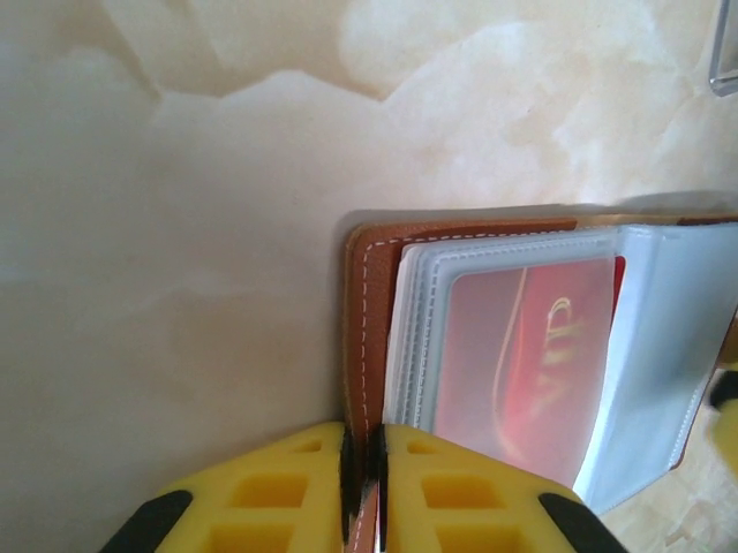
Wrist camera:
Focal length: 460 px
Query: How far is the card holder at pixel 360,301 from me, looking through this camera? Reply in plain English.
Result: Somewhere near 8.0 cm.
Query: How far is the spot at pixel 698,418 from me, looking through this camera? Reply in plain English.
Result: Somewhere near 19.4 cm.
Query: How far is the spot at pixel 220,449 from me, looking through this camera? Reply in plain English.
Result: Somewhere near 8.0 cm.
Query: How far is the spot at pixel 581,426 from me, looking through this camera? Reply in plain English.
Result: Somewhere near 12.3 cm.
